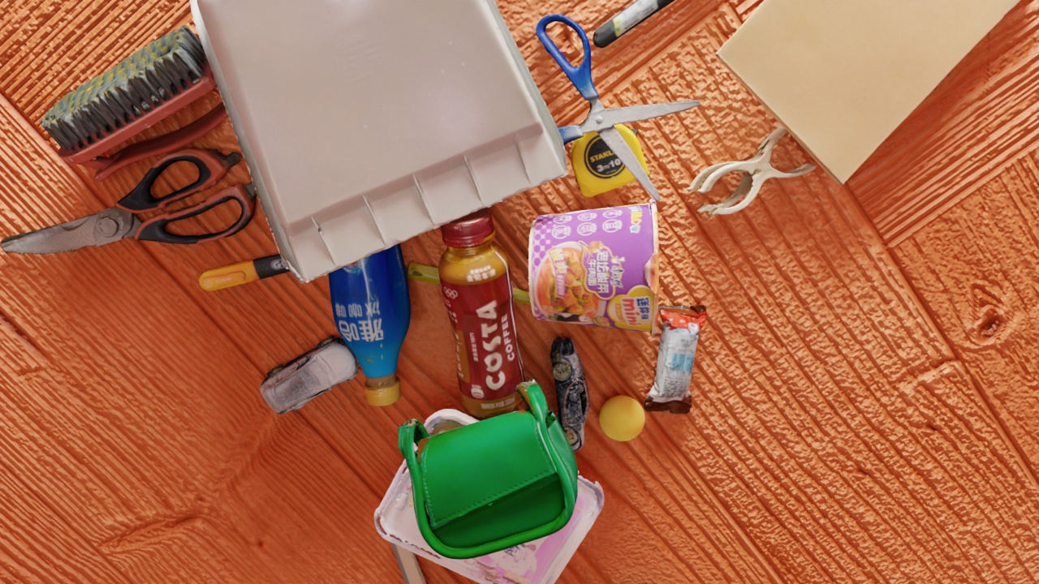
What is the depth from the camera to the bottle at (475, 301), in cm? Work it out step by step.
Edges: (464, 217), (498, 415)
True span parallel to the image plane ≈ 16.4 cm
Span in pixels = √((498 - 464)² + (415 - 217)²) = 201 px
Focal length ≈ 740 px
Distance from the camera = focal length · true span / span in pixels = 740 · 16.4 / 201 = 60.4 cm
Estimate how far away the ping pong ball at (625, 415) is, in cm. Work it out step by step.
Edges: (598, 418), (645, 418)
True span parallel to the image plane ≈ 4.1 cm
Span in pixels = 645 - 598 = 47 px
Distance from the camera = focal length · true span / span in pixels = 740 · 4.1 / 47 = 64.6 cm
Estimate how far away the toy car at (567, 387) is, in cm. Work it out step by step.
Edges: (563, 337), (578, 450)
True span parallel to the image plane ≈ 10.0 cm
Span in pixels = √((578 - 563)² + (450 - 337)²) = 114 px
Distance from the camera = focal length · true span / span in pixels = 740 · 10.0 / 114 = 64.9 cm
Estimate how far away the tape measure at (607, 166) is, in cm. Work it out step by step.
Edges: (573, 171), (642, 148)
True span parallel to the image plane ≈ 5.9 cm
Span in pixels = √((642 - 573)² + (171 - 148)²) = 73 px
Distance from the camera = focal length · true span / span in pixels = 740 · 5.9 / 73 = 59.8 cm
